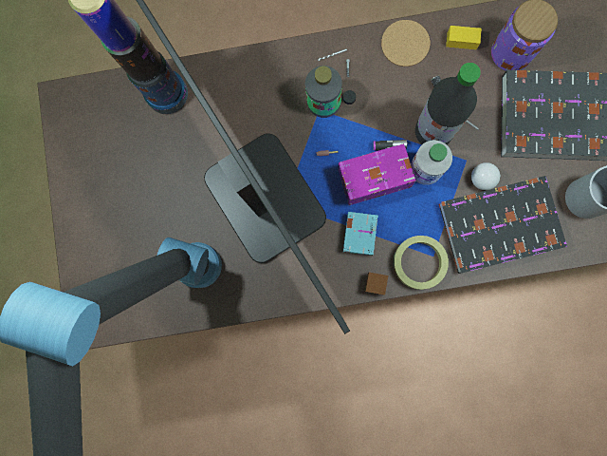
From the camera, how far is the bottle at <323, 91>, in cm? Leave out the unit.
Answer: 105.8
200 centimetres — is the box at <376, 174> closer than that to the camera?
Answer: Yes.
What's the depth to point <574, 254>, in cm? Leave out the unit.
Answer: 111.8
